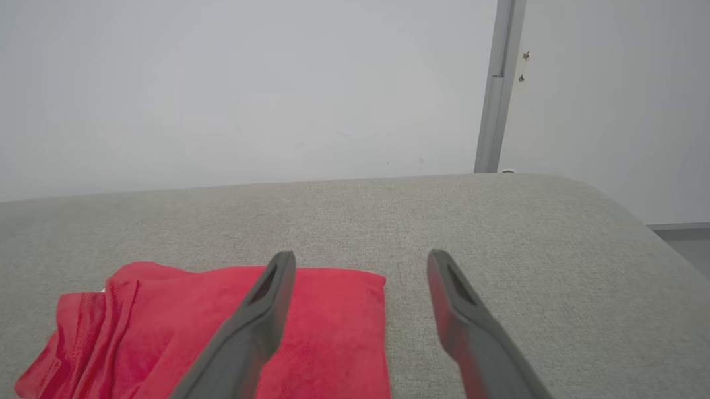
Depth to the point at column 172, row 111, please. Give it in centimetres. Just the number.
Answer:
57.0
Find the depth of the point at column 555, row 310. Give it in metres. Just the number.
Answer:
0.233
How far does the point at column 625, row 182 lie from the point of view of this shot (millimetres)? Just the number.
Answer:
641
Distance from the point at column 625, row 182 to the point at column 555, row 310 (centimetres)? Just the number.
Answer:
58.1
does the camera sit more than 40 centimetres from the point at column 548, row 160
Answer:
Yes
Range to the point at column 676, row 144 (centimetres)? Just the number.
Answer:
60.2
